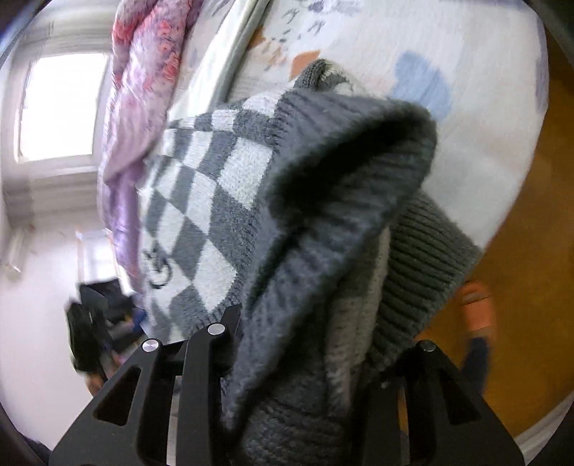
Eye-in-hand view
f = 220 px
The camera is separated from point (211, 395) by 5.0 cm.
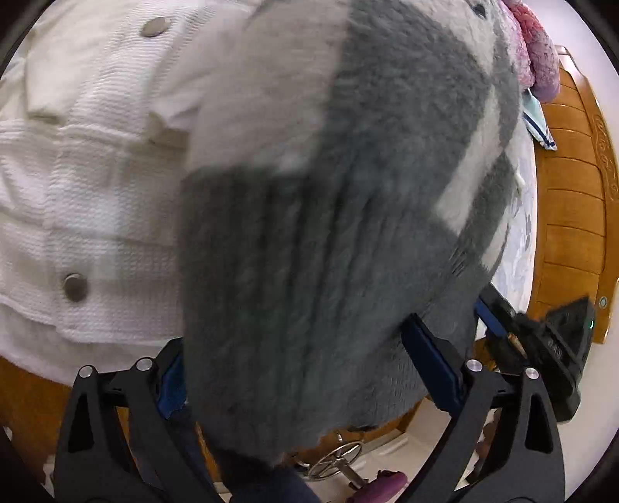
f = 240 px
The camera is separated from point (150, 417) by 3.9 cm.
